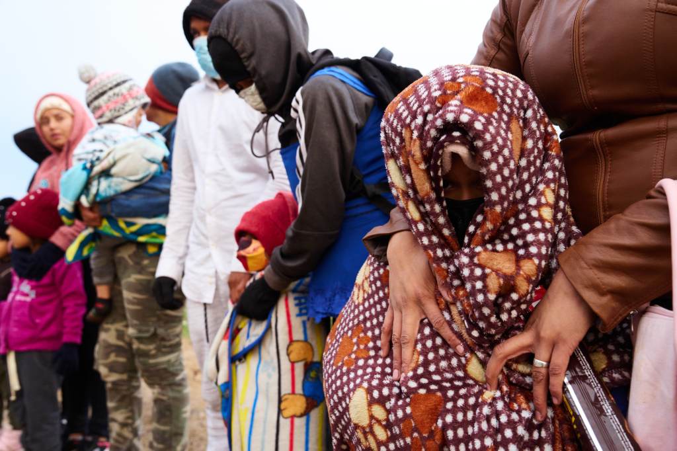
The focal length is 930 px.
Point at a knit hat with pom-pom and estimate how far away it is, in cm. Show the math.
Pixel: (111, 94)
Opposite edges: (80, 79), (145, 104)
Apparent size = √((145 − 80)² + (104 − 79)²) = 70 px
Real size ≈ 26.5 cm
Depth = focal length × real size / apparent size = 930 × 26.5 / 70 = 352.1 cm
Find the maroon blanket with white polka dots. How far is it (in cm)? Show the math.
Pixel: (461, 274)
Opposite edges: (424, 448), (497, 71)
Apparent size = √((497 − 424)² + (448 − 71)²) = 384 px
Real size ≈ 64.5 cm
Depth = focal length × real size / apparent size = 930 × 64.5 / 384 = 156.2 cm
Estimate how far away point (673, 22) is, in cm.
150.2
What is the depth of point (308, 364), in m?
2.154
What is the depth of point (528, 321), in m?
1.544
